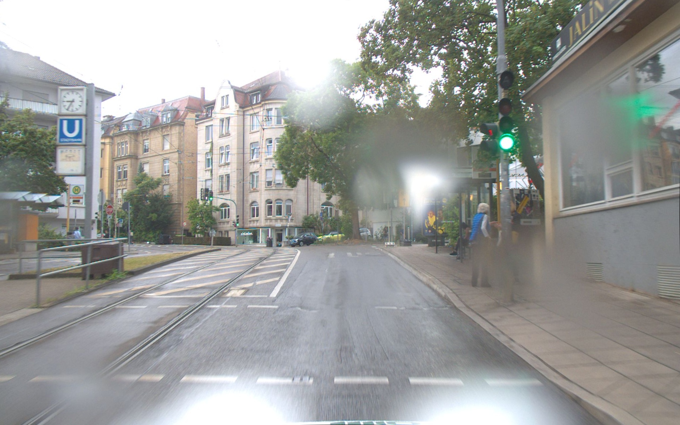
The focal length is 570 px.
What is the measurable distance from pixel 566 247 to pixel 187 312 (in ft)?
27.2

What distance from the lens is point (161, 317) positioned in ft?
29.9

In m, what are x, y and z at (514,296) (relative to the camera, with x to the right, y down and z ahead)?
(2.74, 1.36, 9.31)

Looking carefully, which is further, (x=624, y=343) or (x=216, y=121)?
(x=216, y=121)

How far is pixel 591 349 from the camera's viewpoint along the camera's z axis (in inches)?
257

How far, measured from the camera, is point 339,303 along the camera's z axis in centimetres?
1040

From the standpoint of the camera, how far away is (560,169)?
44.1 ft

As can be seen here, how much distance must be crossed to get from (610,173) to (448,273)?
4.48 metres

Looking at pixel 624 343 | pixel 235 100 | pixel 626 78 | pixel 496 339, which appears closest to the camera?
pixel 624 343

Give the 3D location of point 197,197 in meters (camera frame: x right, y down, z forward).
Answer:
(-20.17, -1.46, 77.82)

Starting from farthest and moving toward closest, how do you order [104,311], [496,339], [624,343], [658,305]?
[104,311]
[658,305]
[496,339]
[624,343]

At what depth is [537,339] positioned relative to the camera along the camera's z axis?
7.19 meters

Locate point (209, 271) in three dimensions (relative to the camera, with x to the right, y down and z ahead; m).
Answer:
(-3.82, 1.66, 16.04)

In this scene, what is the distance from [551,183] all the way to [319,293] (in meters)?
6.11

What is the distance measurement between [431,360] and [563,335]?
77.8 inches

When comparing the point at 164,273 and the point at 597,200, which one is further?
the point at 164,273

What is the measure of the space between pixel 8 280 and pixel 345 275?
30.2 ft

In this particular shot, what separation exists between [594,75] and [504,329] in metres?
6.12

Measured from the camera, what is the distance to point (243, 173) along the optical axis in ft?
249

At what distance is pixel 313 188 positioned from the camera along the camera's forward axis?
74.0m

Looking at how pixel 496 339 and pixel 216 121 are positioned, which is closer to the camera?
pixel 496 339

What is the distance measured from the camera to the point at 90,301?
11.0 m

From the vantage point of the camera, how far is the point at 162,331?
7980 millimetres
